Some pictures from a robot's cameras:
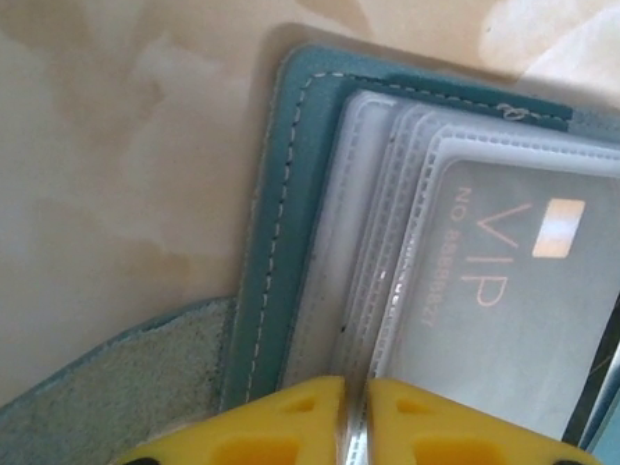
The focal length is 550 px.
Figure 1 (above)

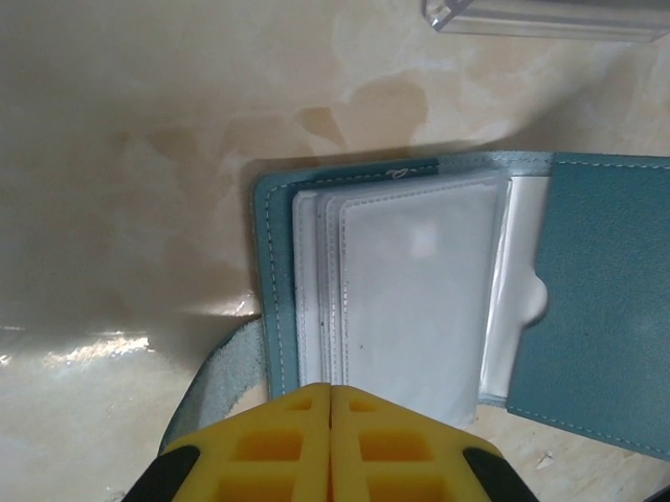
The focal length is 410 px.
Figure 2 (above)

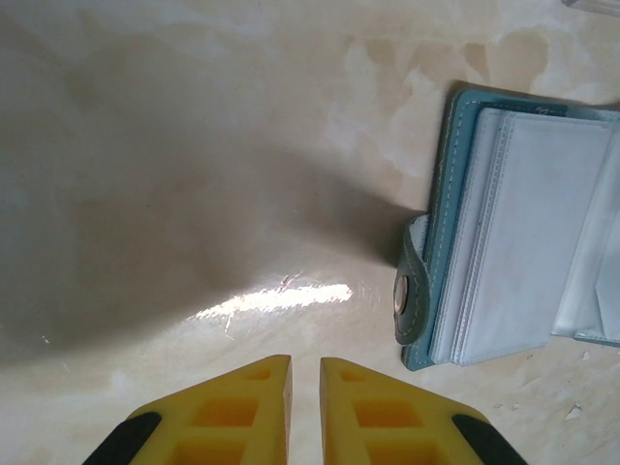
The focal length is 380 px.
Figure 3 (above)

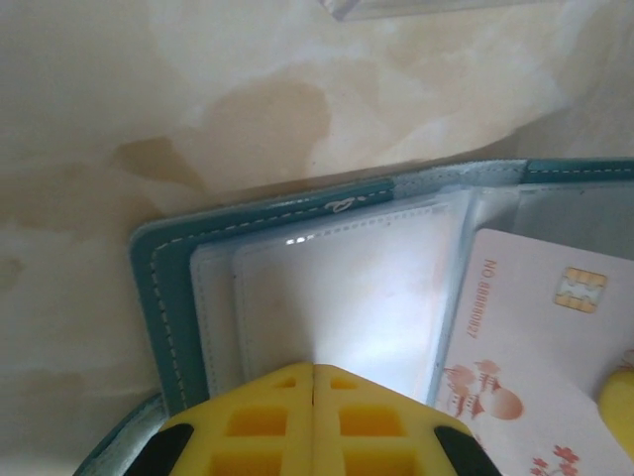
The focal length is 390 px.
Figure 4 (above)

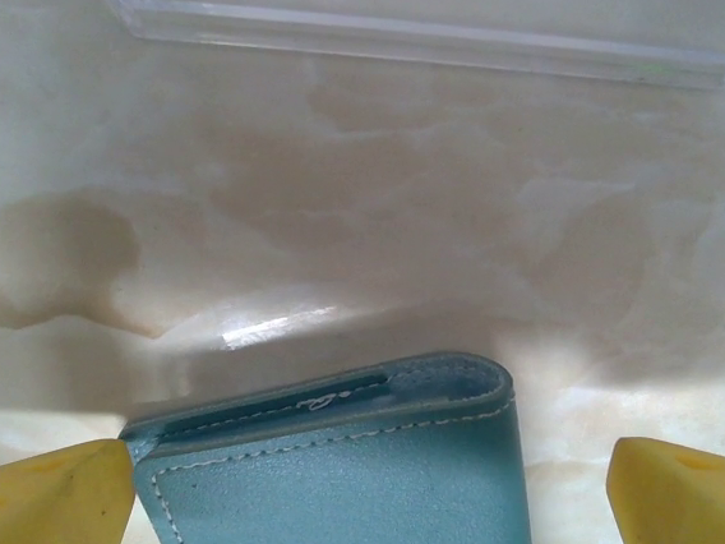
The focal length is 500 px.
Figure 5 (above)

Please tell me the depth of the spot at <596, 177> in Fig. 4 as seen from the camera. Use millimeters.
About 106mm from the camera.
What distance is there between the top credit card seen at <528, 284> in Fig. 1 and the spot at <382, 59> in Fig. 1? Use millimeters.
Around 50mm, point to point.
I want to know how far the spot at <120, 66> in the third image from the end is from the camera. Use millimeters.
Maybe 83mm.
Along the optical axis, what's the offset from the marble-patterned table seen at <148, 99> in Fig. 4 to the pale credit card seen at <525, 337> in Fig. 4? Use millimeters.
About 35mm further away.
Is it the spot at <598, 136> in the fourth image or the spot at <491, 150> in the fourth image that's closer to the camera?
The spot at <491, 150> in the fourth image is closer to the camera.
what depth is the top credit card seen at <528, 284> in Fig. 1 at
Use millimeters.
Depth: 100mm.
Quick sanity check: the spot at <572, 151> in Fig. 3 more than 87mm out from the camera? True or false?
true
